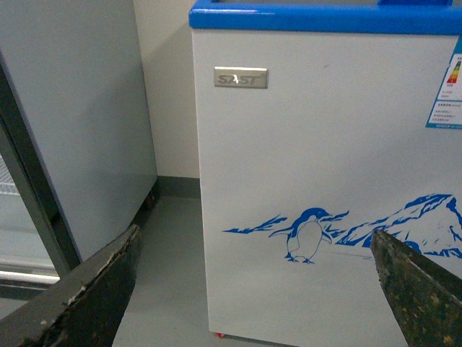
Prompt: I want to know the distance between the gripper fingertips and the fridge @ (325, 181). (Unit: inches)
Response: 14.2 inches away.

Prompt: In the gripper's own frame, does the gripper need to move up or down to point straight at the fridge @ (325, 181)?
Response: It's down in the gripper's frame.

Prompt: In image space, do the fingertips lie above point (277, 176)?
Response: No.

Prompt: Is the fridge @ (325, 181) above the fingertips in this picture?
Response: Yes.

